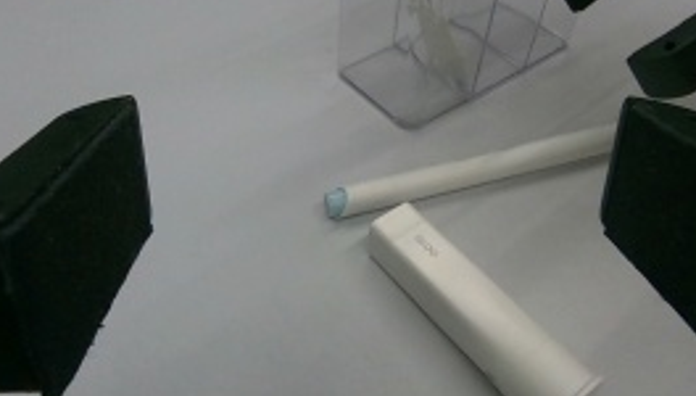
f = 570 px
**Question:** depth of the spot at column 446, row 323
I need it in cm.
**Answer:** That's 20.0 cm.

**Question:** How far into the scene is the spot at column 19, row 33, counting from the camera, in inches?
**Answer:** Roughly 12.6 in from the viewpoint.

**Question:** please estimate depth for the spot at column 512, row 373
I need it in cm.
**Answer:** The depth is 18.2 cm.

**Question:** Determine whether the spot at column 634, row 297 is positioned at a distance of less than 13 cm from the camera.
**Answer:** Nope

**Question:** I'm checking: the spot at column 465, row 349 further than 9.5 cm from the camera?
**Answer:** Yep

